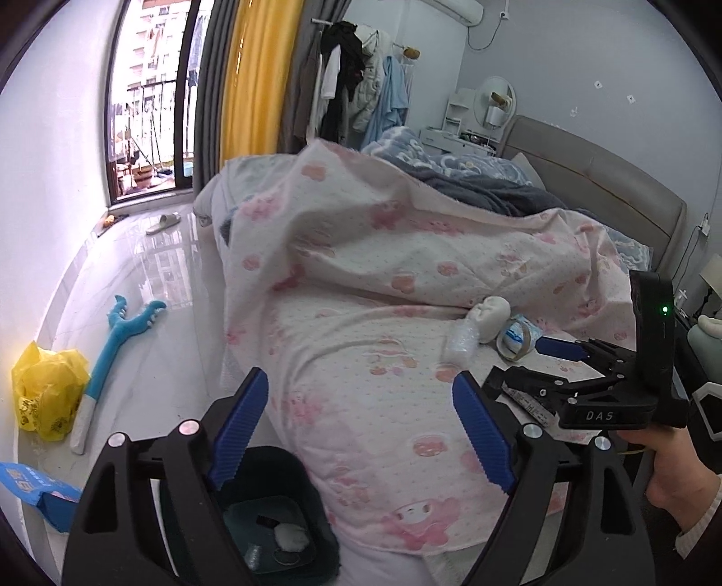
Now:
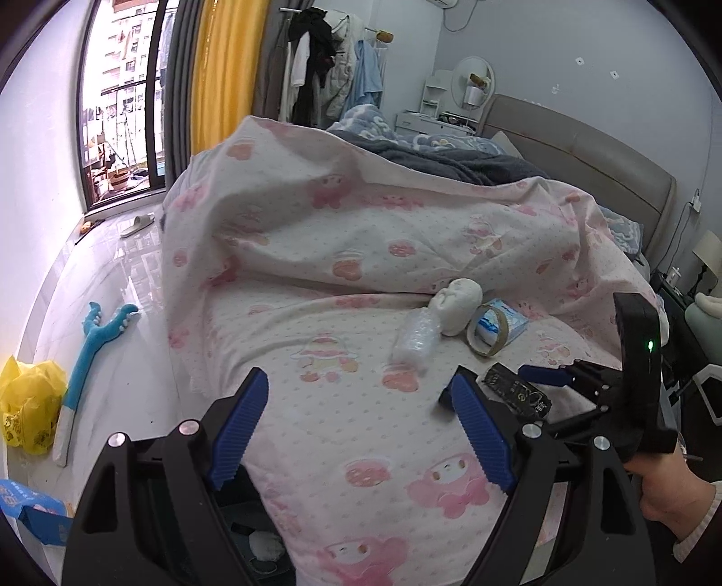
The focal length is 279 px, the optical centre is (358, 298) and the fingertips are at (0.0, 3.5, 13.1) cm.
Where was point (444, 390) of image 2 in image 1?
[483, 384]
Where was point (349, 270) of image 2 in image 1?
[405, 284]
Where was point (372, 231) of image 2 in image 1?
[424, 252]
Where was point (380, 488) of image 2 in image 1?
[440, 458]
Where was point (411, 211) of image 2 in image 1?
[454, 237]
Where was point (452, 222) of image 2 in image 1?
[488, 248]
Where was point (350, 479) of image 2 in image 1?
[417, 451]
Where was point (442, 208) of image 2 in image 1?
[479, 235]
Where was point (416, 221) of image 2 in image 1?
[459, 245]
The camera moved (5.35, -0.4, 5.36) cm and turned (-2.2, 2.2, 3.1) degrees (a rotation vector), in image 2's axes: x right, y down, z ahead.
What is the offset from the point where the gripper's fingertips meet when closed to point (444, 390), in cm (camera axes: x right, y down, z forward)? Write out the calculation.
Same point in image 1: (483, 384)
Lens distortion: too large to triangulate
Depth by eye ~ 20.2 cm
Right of the camera ~ 6.7 cm
Down from the camera ~ 7.2 cm
Offset = (right, down, depth) - fingertips = (6.7, 7.2, 20.2) - (0.0, 3.5, 13.1) = (6.7, 3.7, 7.1) cm
If I closed now, would that point be between the fingertips? no
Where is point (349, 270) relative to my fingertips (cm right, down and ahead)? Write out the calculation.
Same point in image 1: (405, 284)
Lens distortion: small
Corrected for the turn = (405, 284) rotated by (2.2, -2.2, -3.1) degrees = (393, 271)
Parallax in x = 393 - 349 = 44 px
Pixels from centre = 393 - 358 = 35 px
Depth = (focal length * move right - pixels from centre * move ahead) / parallax = (279 * 5.35 - 35 * 5.36) / 44 = (1492.65 - 187.6) / 44 = 1305.05 / 44 = 29.7 cm
Right of the camera = (x - centre x) * depth / focal length = (349 - 358) * 29.7 / 279 = -1.0 cm
Down from the camera = (y - centre y) * depth / focal length = (270 - 298) * 29.7 / 279 = -3.0 cm
Offset = (right, down, depth) - fingertips = (-1.0, -3.0, 29.7) - (0.0, 3.5, 13.1) = (-1.0, -6.5, 16.6) cm
If I closed now, would that point be between the fingertips? no
